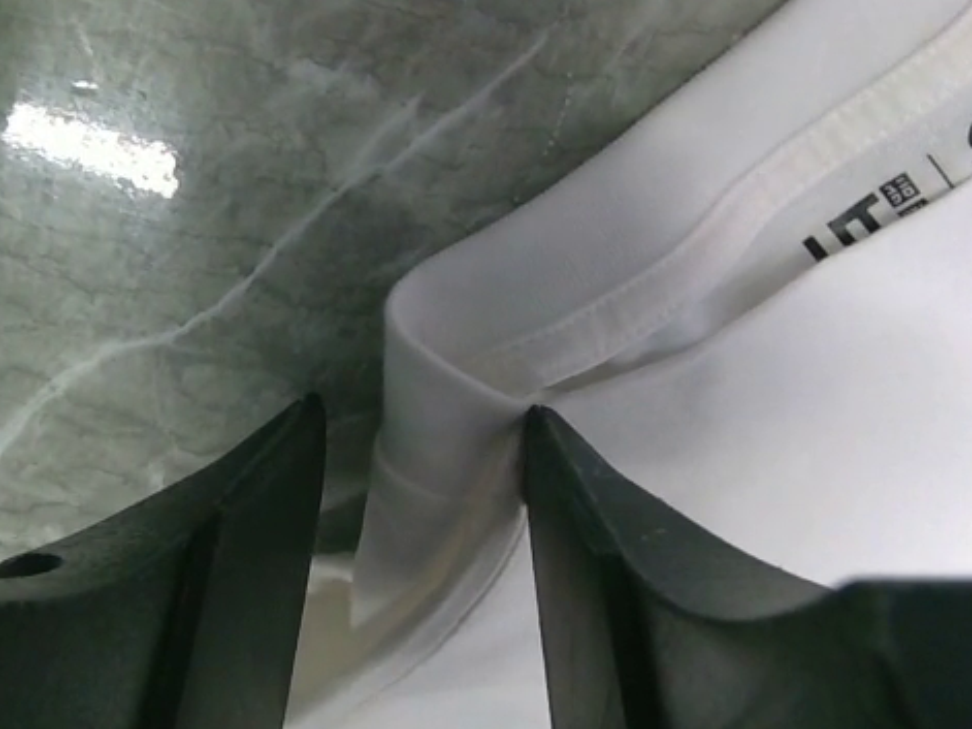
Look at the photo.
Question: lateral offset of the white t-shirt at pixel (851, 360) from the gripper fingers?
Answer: Right by 8.2 centimeters.

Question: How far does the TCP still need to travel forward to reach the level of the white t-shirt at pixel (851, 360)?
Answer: 1.3 centimeters.

